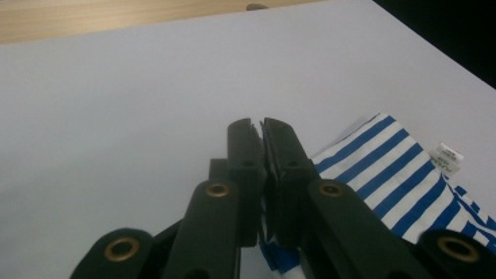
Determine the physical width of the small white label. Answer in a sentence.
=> The width across the small white label works out to 2.9 centimetres.
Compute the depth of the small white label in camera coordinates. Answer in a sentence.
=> Along the camera's viewing axis, the small white label is 28.9 centimetres out.
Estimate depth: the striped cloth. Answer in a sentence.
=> From the viewpoint of this photo, the striped cloth is 26.8 centimetres away.
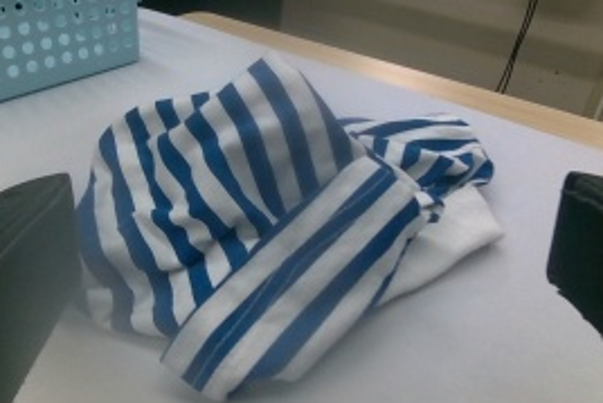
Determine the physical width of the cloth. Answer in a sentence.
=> The width across the cloth works out to 12.8 centimetres.
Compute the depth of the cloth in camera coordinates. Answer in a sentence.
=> Along the camera's viewing axis, the cloth is 20.9 centimetres out.
